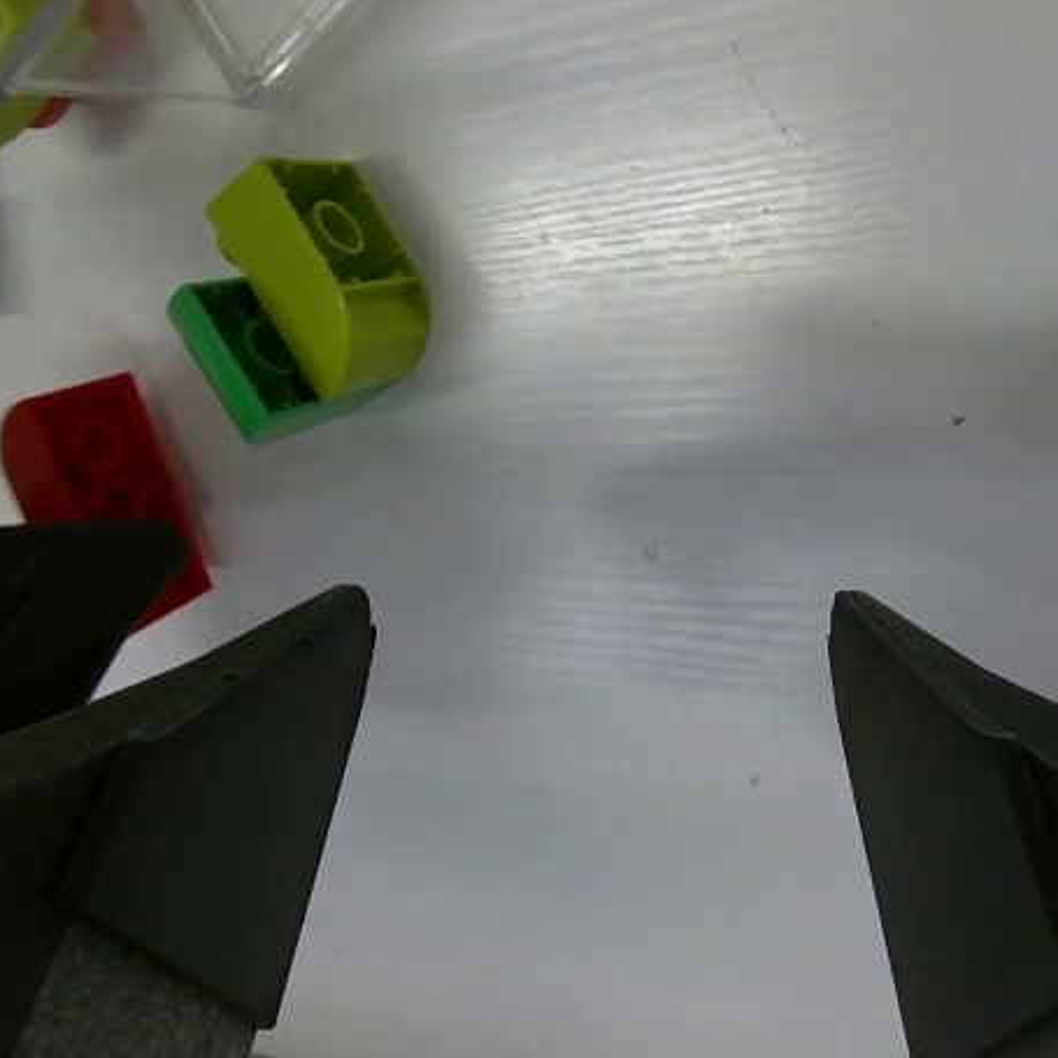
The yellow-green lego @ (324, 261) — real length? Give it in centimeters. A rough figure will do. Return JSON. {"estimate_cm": 5}
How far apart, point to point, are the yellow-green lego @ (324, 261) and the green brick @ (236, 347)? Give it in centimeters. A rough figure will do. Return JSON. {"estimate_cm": 3}
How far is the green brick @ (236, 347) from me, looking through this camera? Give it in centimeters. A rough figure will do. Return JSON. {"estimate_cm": 19}
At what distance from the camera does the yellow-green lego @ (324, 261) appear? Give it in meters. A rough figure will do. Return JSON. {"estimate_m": 0.18}
